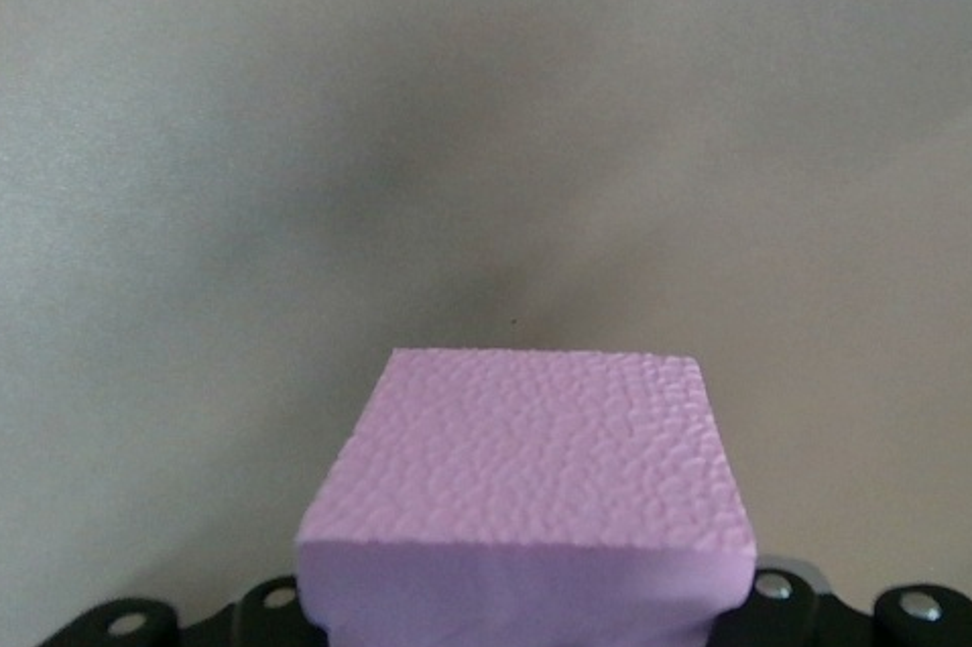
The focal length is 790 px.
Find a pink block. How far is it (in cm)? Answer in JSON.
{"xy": [525, 534], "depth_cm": 10.2}
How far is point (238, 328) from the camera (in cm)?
29.2
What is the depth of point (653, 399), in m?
0.140
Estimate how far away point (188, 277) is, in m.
0.282
